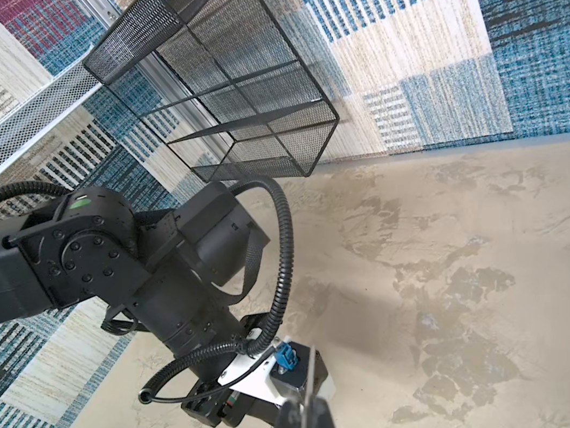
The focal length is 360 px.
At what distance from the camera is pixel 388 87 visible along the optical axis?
541 millimetres

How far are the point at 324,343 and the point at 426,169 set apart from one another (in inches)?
10.78

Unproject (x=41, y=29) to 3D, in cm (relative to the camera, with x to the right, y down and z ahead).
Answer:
(-44.6, -31.8, 69.9)

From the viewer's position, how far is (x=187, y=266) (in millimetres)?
308

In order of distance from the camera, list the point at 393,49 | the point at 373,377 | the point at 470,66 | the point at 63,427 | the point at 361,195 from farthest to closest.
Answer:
the point at 63,427 → the point at 361,195 → the point at 393,49 → the point at 470,66 → the point at 373,377

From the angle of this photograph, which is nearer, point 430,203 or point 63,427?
point 430,203

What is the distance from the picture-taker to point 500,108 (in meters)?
0.47

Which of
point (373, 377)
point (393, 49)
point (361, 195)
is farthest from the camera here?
point (361, 195)

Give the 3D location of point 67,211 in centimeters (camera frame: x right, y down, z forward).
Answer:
(-15.6, -0.2, 27.1)

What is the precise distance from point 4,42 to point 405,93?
0.69m

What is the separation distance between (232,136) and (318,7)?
0.37m

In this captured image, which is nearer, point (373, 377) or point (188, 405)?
point (188, 405)

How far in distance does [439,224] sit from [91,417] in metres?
0.64

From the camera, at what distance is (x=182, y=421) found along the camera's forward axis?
1.638 feet

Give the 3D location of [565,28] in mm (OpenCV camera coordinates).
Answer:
(295, -182, 369)

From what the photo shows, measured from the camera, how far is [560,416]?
25.7 cm

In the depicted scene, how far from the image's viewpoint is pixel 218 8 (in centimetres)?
59.9

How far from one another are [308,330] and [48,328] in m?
0.54

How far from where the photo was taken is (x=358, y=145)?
0.66 meters

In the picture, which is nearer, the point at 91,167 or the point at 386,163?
the point at 386,163

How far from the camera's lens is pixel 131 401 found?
597 mm

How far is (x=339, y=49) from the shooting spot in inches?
21.30

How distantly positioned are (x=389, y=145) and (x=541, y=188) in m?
0.27
